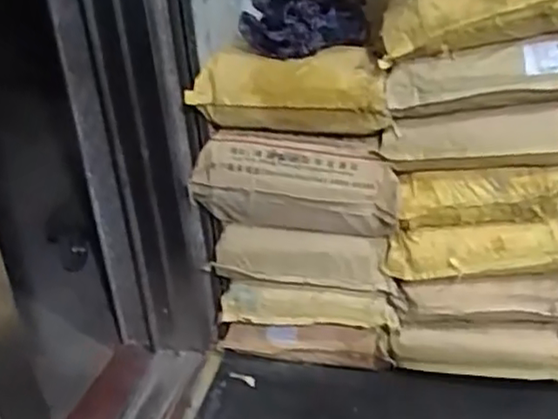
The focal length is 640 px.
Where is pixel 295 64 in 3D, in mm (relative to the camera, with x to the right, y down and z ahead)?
(34, -299, 1315)

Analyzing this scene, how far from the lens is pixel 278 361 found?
63.05 inches

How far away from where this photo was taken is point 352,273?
57.52 inches

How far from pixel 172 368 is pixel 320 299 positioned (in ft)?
1.40

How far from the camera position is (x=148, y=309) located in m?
1.62

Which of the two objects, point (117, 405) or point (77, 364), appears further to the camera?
point (77, 364)

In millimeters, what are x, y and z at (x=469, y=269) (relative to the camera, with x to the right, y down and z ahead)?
(413, 130, 1395)

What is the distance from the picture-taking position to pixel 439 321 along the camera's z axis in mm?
1455

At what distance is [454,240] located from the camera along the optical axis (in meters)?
1.38

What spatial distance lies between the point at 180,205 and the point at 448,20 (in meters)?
0.71

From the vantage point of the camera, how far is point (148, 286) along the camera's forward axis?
1.58 metres

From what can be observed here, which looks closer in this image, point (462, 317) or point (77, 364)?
point (462, 317)

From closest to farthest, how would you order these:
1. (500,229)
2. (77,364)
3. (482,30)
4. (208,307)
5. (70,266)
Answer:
(482,30), (500,229), (208,307), (77,364), (70,266)

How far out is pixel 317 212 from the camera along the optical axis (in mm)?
1421

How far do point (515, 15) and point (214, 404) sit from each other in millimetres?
1042

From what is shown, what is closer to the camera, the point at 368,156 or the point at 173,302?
the point at 368,156

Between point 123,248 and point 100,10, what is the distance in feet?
1.86

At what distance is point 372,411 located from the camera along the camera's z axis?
4.714 ft

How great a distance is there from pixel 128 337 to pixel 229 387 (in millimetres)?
334

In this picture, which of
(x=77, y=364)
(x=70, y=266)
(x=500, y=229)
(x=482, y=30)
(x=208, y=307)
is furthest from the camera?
(x=70, y=266)

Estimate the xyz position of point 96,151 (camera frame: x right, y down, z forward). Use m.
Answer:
(-0.416, -0.133, 1.470)

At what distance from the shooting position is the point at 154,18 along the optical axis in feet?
4.27

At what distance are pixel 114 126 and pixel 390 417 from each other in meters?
0.88
